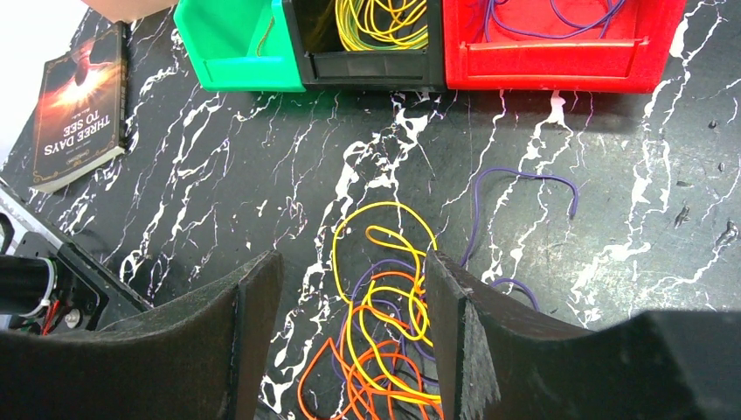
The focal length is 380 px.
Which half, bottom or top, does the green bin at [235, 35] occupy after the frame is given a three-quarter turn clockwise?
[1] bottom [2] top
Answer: [1] bottom
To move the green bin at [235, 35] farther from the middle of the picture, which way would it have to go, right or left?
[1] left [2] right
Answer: [1] left
